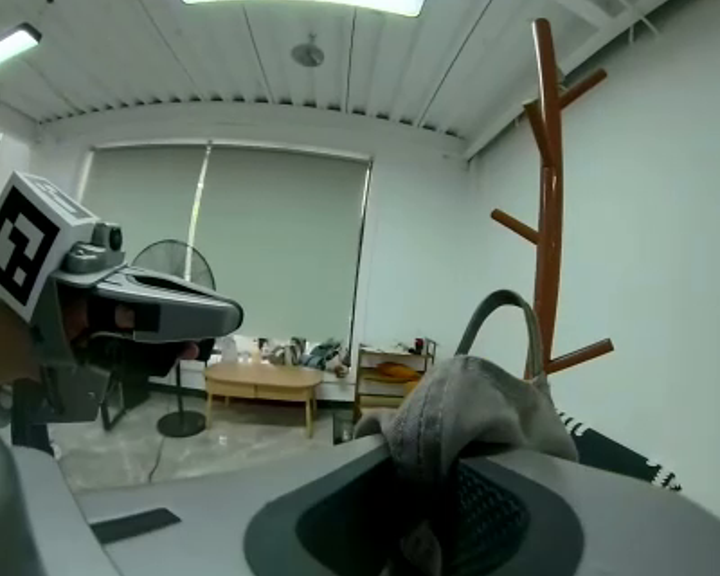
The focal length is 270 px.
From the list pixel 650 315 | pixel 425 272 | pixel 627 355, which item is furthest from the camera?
pixel 425 272

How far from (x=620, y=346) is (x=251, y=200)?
3181mm

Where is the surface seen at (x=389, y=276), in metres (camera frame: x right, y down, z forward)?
(0.286, -0.115, 2.674)

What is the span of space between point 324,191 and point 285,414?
7.140 feet

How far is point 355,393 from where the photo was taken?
251.2cm

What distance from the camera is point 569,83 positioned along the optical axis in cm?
119.1

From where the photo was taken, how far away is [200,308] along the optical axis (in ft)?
0.649

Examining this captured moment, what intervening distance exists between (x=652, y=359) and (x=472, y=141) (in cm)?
247.2

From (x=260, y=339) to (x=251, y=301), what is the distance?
1.263ft

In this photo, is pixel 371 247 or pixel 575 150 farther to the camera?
pixel 371 247

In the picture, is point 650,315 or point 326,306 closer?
point 650,315

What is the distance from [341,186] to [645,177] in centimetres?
254.0

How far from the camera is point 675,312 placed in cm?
59.9

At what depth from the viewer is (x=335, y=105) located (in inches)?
94.17

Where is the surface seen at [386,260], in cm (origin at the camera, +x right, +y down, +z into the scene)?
(24.9, -27.4, 267.3)

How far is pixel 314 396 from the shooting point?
2308 millimetres

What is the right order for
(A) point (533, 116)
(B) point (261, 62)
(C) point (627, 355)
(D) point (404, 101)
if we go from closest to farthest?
(A) point (533, 116), (C) point (627, 355), (B) point (261, 62), (D) point (404, 101)

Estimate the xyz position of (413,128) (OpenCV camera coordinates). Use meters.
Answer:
(0.469, -1.613, 2.501)

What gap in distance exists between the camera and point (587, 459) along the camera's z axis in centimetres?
82.7

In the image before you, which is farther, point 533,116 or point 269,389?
point 269,389

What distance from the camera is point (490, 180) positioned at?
224.3 cm

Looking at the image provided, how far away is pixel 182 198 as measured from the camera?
274.6cm

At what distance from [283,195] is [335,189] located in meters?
0.529
